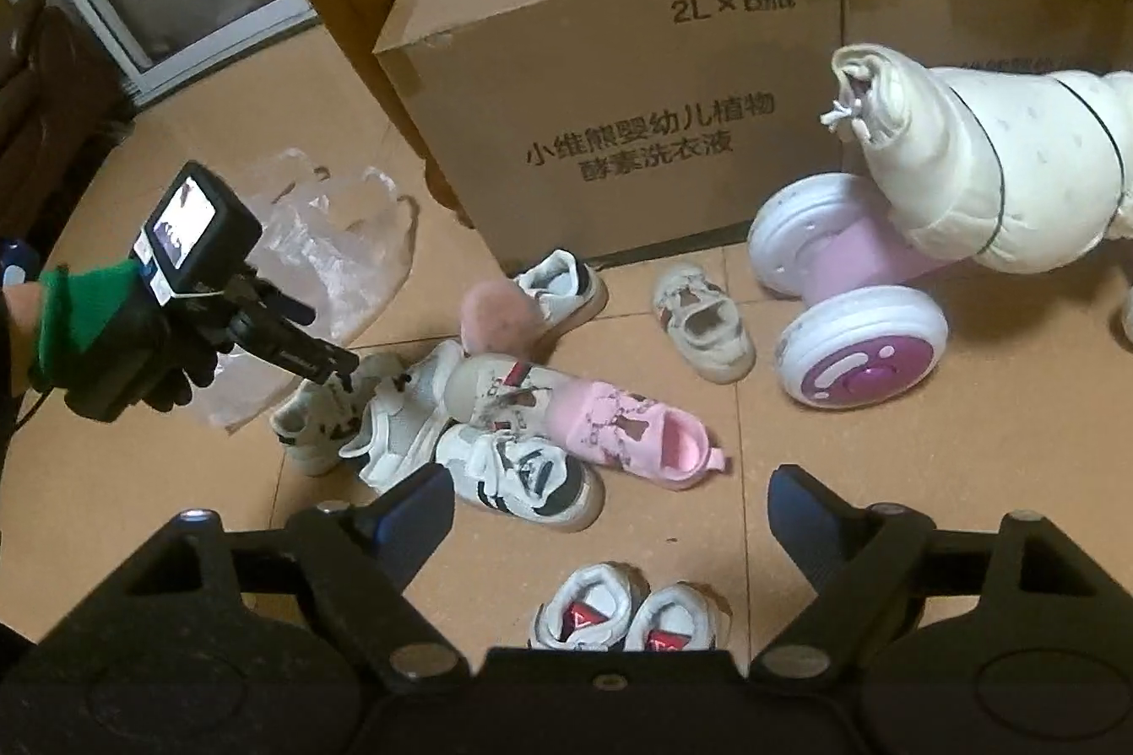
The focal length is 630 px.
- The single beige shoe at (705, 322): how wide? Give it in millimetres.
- 65 mm
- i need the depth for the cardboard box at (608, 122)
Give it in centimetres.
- 49.6 cm
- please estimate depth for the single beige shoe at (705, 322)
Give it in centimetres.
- 53.3 cm
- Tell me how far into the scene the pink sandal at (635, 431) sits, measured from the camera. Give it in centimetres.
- 46.6 cm
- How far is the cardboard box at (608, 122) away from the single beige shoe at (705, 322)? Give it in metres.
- 0.187 m
